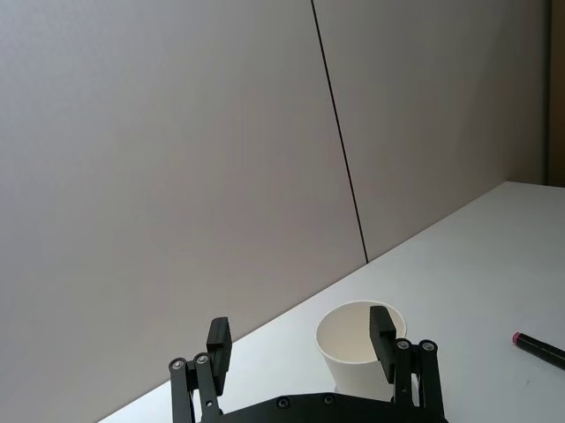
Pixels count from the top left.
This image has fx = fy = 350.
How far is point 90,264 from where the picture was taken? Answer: 43 centimeters
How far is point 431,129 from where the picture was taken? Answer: 66 centimeters
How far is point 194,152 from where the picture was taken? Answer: 46 centimeters
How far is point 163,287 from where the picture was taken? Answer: 48 centimeters
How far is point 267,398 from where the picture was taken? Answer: 43 centimeters
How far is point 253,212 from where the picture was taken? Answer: 52 centimeters
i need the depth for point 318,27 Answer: 51 centimeters
